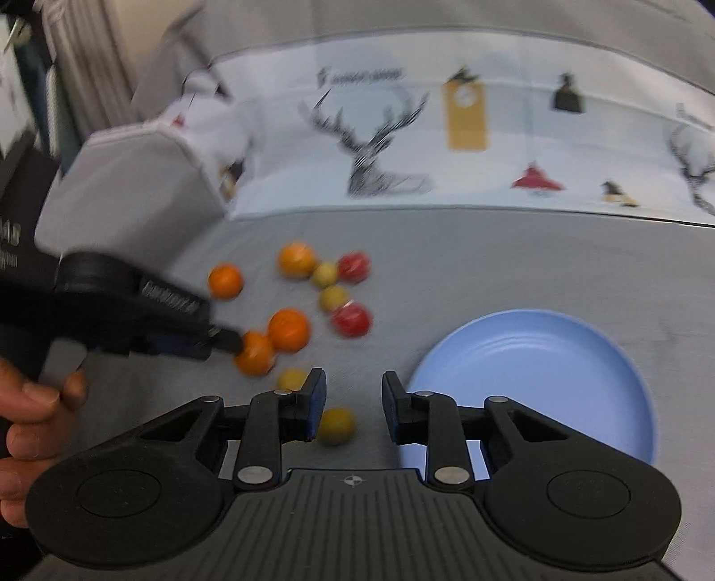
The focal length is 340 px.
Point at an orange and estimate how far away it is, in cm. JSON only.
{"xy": [257, 358], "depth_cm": 26.9}
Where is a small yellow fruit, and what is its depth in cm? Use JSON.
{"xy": [334, 297], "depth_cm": 31.3}
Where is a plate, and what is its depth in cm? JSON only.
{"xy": [544, 359], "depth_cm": 24.6}
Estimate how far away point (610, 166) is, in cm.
38.8
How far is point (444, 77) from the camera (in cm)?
40.3
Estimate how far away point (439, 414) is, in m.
0.086
